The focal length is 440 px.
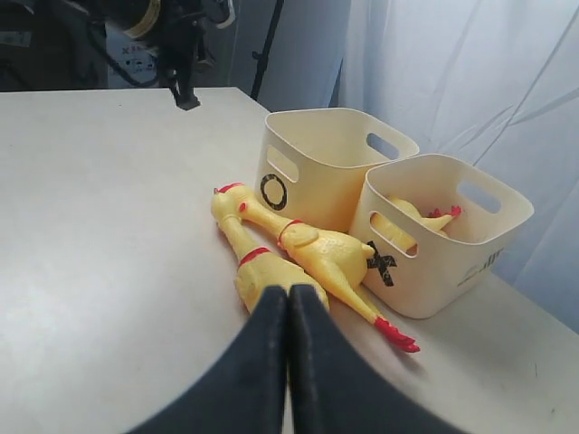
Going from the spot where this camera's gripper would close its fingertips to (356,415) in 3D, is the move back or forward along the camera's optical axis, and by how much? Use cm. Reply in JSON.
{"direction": "back", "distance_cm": 5.8}

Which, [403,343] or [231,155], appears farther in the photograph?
[231,155]

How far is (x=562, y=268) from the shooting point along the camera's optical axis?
0.771 m

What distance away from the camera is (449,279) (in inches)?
21.71

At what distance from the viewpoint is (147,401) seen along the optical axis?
419 mm

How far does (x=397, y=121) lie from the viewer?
1.017 metres

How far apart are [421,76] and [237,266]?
0.599 meters

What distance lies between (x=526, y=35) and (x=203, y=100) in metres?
0.672

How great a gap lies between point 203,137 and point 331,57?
60.4 centimetres

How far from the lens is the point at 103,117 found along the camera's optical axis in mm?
870

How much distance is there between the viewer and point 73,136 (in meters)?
0.787

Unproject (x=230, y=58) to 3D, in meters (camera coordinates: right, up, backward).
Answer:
(-0.236, 0.570, -1.827)

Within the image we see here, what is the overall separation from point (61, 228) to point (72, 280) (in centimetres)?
10.0

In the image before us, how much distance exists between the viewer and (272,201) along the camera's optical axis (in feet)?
2.263

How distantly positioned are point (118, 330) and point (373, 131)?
53.9cm

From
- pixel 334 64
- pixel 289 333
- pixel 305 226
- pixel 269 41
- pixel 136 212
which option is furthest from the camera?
pixel 334 64

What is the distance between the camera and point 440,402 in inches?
19.32

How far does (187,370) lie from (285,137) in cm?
41.1

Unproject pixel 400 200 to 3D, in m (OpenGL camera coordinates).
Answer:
(0.170, -0.004, -0.675)

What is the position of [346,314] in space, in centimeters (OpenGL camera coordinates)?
(7.5, -14.9, -57.1)

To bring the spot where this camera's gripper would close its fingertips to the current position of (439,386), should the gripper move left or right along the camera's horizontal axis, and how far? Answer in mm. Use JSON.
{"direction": "right", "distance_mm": 170}

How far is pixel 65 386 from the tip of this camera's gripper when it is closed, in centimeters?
38.6

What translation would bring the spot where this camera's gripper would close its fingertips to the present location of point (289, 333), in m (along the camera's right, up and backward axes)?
(-0.001, 0.005, 0.024)

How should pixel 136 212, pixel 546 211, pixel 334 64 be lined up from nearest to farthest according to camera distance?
1. pixel 136 212
2. pixel 546 211
3. pixel 334 64

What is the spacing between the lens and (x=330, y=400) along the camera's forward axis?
66mm

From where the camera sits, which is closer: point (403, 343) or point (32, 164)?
point (403, 343)

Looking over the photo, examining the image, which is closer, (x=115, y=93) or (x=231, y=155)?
(x=231, y=155)
